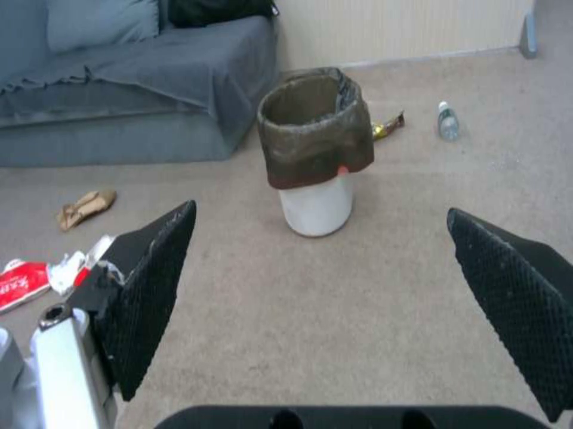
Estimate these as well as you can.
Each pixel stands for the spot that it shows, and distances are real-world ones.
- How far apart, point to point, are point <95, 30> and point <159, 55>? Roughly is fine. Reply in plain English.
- Somewhere around 59 centimeters.
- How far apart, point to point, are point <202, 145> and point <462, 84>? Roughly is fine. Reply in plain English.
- Somewhere around 107 centimeters.
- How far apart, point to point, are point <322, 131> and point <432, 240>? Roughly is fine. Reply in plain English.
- Somewhere around 34 centimeters.
